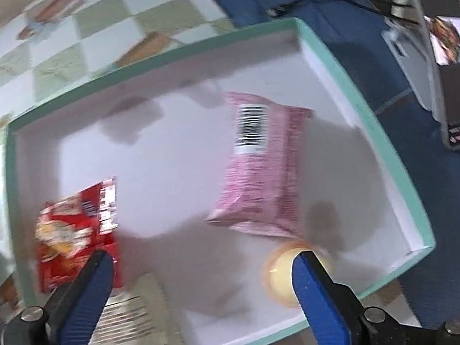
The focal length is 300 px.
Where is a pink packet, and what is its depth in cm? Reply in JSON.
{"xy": [259, 166], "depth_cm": 18.9}
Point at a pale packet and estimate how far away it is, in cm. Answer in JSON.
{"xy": [137, 328], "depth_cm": 17.9}
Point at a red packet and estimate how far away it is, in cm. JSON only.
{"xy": [78, 230], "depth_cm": 18.3}
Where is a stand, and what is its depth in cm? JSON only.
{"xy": [411, 65], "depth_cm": 25.2}
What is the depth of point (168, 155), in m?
0.240
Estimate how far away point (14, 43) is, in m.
0.323
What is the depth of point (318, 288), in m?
0.079
